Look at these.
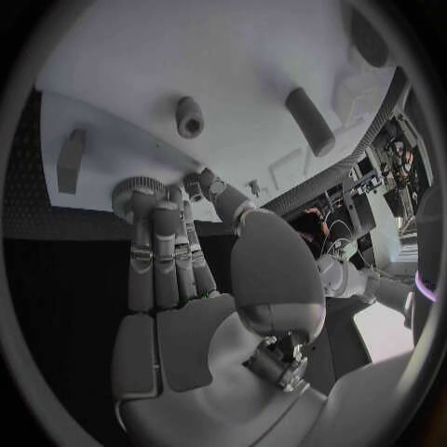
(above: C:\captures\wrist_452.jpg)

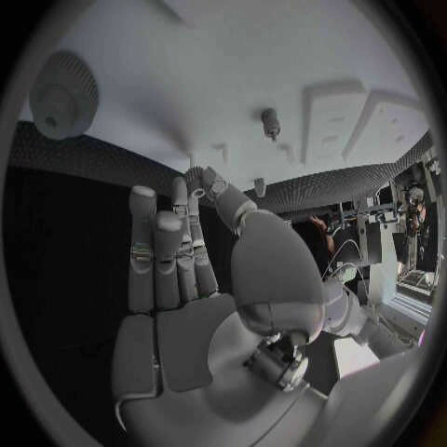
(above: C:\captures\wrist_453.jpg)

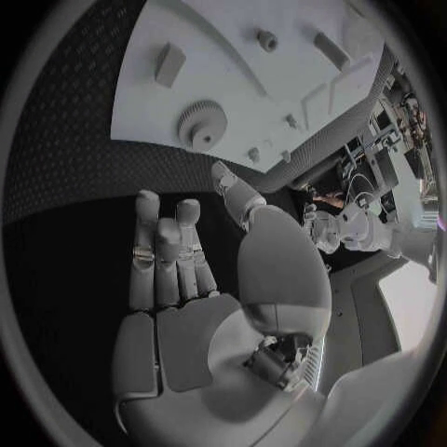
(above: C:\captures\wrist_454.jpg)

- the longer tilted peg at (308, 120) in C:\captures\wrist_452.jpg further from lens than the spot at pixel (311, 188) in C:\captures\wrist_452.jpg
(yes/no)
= no
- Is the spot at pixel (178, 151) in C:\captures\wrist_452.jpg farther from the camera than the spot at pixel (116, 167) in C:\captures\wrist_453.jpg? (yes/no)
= no
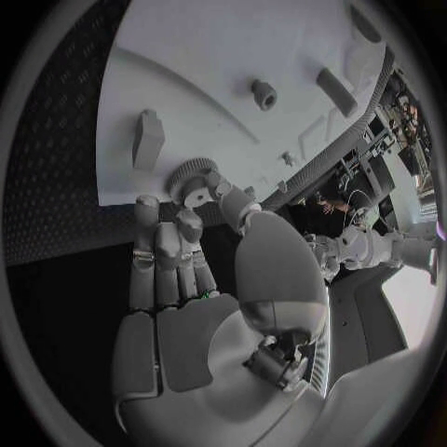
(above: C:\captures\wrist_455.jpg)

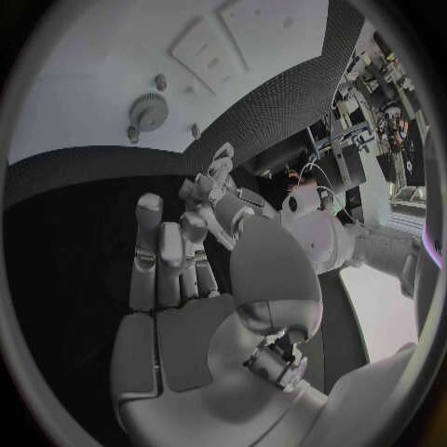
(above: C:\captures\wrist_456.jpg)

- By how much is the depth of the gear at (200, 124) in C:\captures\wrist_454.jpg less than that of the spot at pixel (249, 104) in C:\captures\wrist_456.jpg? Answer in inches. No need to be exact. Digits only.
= 5
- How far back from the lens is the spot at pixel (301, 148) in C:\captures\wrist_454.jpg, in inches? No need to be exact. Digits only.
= 12
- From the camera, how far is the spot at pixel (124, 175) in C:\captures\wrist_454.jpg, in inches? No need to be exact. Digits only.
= 6
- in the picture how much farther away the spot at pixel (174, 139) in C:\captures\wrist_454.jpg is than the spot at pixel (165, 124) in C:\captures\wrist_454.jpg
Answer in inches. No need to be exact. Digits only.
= 1
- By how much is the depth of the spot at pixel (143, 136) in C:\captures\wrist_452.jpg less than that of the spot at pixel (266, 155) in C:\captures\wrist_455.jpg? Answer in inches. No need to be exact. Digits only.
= 4
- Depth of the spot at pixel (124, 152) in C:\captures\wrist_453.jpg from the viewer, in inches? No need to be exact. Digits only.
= 4
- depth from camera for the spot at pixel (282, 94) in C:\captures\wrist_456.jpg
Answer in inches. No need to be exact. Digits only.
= 9
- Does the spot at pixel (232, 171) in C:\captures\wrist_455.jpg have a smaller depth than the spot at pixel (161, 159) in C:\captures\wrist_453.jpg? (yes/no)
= no
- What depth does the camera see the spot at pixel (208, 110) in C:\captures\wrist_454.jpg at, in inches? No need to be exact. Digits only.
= 4
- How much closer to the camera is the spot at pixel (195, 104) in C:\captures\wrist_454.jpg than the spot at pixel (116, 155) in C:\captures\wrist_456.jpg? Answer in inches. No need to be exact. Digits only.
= 3
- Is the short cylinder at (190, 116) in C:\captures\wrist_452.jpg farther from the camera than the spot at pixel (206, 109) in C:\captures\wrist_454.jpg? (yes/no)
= no
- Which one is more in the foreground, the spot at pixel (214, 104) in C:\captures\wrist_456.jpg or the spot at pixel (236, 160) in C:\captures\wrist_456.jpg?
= spot at pixel (214, 104) in C:\captures\wrist_456.jpg
